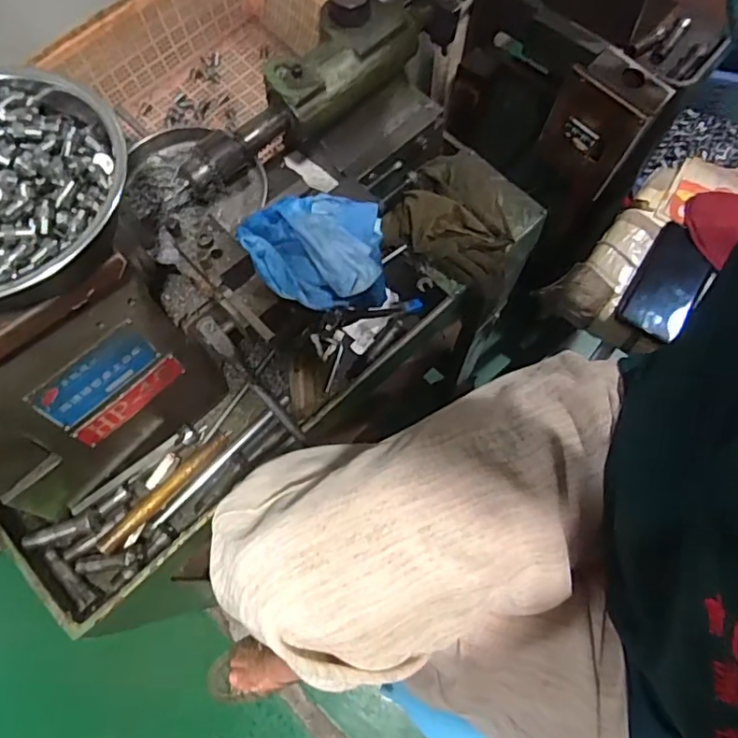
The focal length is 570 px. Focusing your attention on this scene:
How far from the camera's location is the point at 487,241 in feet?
2.18

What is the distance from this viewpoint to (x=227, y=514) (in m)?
0.42

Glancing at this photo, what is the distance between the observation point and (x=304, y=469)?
18.29 inches

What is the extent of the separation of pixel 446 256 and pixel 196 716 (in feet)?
3.41

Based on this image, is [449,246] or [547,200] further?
[547,200]

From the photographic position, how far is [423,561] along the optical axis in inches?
14.40

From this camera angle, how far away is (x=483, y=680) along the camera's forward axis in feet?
1.35

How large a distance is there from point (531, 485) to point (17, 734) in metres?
1.18

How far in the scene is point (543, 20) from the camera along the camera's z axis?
2.680 feet

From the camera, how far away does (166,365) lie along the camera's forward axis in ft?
1.73

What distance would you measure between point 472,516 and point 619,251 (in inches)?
18.80

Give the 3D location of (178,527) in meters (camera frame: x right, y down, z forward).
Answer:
(-0.201, 0.168, 0.603)

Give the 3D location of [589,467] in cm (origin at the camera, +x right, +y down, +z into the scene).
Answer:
(16.0, 7.1, 41.2)

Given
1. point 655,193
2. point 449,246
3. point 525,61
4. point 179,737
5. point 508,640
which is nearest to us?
point 508,640

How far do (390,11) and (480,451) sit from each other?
1.330 ft

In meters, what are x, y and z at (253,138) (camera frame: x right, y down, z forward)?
(-0.099, -0.198, 0.491)

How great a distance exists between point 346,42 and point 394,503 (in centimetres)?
40.1

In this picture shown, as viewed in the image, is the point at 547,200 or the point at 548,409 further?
the point at 547,200

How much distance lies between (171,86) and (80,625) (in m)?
0.65

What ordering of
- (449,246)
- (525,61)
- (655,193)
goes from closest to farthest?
(449,246) < (655,193) < (525,61)

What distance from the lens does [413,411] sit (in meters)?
1.30

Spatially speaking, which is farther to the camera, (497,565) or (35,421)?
(35,421)

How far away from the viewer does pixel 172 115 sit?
2.419 feet
